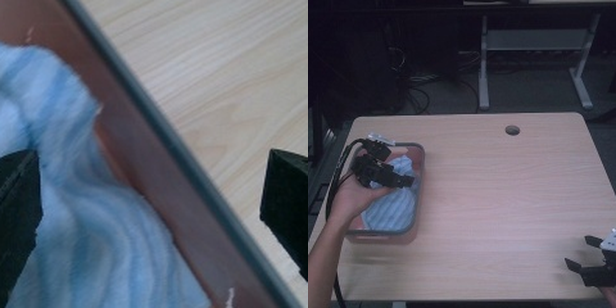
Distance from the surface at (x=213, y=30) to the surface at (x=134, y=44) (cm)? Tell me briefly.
Close to 7.0 cm.
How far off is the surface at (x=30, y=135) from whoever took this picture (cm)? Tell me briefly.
Roughly 14.1 cm from the viewpoint.
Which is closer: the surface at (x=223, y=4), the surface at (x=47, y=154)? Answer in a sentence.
The surface at (x=47, y=154) sits closer.
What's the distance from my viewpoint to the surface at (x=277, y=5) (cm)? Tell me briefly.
Estimated at 31.0 cm.
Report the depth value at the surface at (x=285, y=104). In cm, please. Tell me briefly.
Roughly 28.0 cm from the viewpoint.
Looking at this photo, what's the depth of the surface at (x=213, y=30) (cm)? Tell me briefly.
Maybe 28.9 cm.
